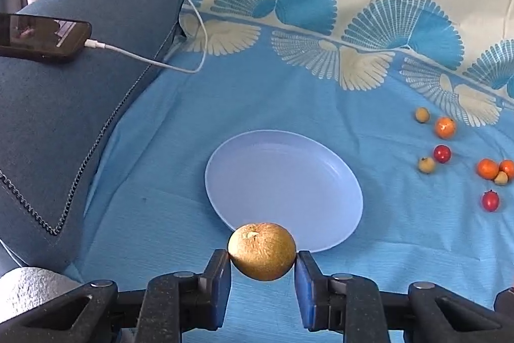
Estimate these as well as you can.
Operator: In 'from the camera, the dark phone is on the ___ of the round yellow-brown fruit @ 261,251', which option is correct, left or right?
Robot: Left
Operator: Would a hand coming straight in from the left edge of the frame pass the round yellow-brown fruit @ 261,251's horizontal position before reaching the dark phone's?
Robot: No
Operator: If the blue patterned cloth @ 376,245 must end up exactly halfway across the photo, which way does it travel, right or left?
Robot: Left
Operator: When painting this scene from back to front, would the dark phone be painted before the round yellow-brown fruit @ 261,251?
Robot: Yes
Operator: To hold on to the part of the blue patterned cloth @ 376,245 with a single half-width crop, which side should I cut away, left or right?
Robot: Left
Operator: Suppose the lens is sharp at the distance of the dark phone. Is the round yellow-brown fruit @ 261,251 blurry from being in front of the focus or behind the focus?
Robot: In front of the focus
